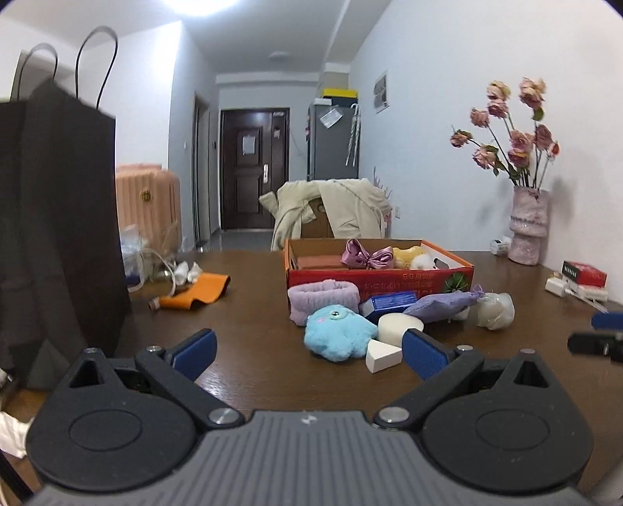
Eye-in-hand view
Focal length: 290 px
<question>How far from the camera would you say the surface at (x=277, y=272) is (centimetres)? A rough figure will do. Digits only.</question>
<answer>63</answer>
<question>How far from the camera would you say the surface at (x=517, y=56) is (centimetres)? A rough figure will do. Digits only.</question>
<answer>66</answer>
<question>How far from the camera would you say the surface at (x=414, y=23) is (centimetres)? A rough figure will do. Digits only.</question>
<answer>137</answer>
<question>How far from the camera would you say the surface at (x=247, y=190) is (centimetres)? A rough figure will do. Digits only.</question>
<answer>472</answer>
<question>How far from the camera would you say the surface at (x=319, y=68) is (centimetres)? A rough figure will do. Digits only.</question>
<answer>374</answer>
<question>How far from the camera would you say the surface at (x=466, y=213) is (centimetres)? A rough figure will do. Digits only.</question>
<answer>120</answer>
